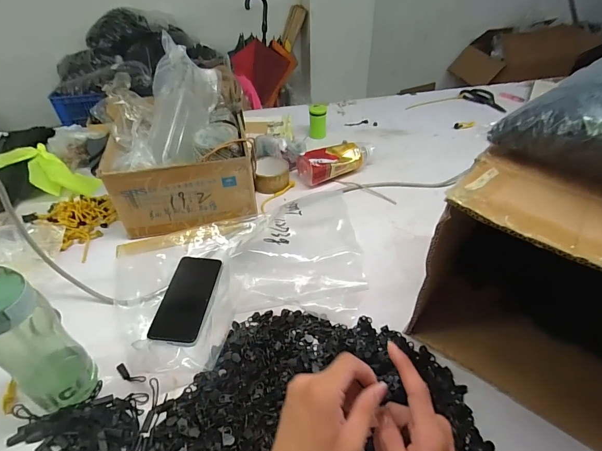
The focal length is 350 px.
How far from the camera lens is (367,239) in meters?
0.663

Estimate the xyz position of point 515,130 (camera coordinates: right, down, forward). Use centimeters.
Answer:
(24.2, -10.7, 39.5)

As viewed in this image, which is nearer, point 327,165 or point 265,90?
point 327,165

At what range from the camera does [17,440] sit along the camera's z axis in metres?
0.407

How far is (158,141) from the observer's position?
2.239 feet

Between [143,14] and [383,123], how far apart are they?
5.419 ft

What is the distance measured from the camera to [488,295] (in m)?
0.558

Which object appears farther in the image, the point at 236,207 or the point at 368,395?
the point at 236,207

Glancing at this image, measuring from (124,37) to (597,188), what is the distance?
222.4 cm

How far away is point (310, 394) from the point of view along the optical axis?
0.901ft

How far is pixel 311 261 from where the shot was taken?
476mm

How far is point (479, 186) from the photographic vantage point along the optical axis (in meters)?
0.370

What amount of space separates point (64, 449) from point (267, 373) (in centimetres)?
24.4

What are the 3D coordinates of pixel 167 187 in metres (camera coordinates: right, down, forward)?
(-0.239, -0.068, 0.617)

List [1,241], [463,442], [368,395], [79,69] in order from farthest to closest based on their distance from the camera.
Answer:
[79,69], [1,241], [463,442], [368,395]

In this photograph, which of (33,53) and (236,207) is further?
(33,53)

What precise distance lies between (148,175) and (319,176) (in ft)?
1.152

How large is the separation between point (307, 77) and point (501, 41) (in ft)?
4.217

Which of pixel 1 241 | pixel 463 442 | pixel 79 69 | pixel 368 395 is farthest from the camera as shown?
pixel 79 69

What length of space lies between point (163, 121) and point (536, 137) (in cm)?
63.3

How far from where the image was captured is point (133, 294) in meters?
0.559

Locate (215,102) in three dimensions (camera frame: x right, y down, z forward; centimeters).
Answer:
(-19.0, -27.2, 76.4)

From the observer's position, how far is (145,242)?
2.168ft
